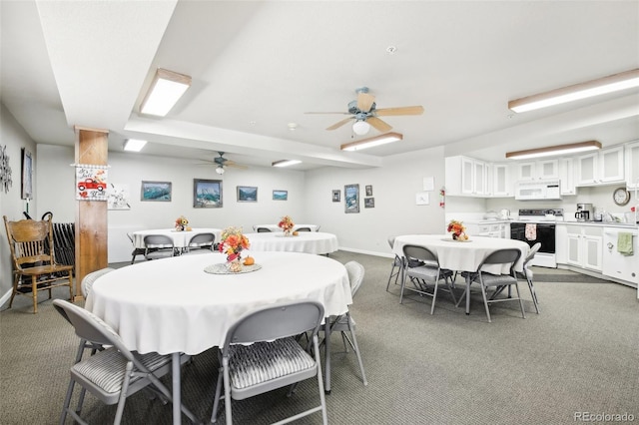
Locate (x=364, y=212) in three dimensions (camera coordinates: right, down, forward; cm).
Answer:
(124, -1, 791)

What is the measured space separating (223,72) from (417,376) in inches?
126

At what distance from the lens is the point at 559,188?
581 centimetres

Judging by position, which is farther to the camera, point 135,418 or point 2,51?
point 2,51

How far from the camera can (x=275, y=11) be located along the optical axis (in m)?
2.00

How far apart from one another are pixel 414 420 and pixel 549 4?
2.83 m

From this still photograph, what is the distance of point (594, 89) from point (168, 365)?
454cm

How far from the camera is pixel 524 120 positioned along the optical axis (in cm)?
438

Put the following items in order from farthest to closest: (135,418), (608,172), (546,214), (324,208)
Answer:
(324,208) → (546,214) → (608,172) → (135,418)

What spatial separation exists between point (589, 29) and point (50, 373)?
488cm

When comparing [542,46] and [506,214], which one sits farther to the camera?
[506,214]

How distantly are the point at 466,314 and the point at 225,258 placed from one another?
8.88 ft

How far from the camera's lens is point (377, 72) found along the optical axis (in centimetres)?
288

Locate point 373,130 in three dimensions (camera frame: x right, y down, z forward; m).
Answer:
(0.95, -1.43, 5.03)

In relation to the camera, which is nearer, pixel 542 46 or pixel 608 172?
pixel 542 46

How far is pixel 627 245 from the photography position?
422 cm

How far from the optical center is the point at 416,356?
2387 millimetres

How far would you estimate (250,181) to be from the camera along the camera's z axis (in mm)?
8633

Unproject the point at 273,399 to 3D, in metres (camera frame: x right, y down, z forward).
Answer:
(-0.30, 1.21, 1.87)

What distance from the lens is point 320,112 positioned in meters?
3.88

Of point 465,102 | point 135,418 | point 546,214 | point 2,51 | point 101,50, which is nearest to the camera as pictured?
point 135,418

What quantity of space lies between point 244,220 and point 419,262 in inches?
228

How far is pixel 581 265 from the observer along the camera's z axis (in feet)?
16.9
